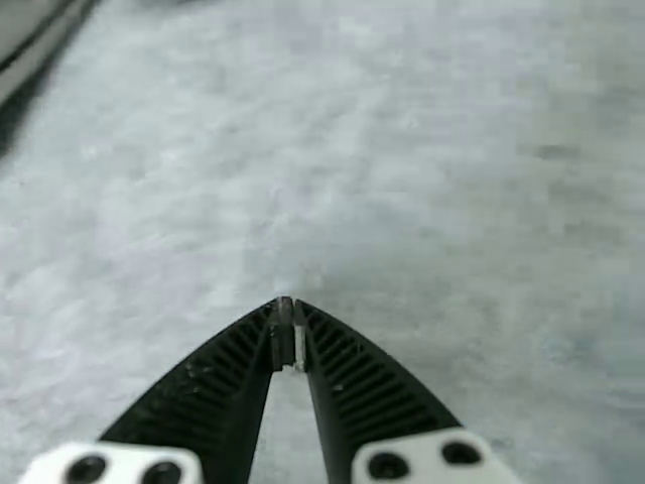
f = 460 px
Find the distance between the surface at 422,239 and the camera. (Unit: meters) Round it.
0.13m
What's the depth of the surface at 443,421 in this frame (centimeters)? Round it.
8cm
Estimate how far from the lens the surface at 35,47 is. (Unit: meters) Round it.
0.13m
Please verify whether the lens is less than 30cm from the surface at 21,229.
yep
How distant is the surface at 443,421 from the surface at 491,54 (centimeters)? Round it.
9cm
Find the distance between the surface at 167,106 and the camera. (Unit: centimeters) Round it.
13cm
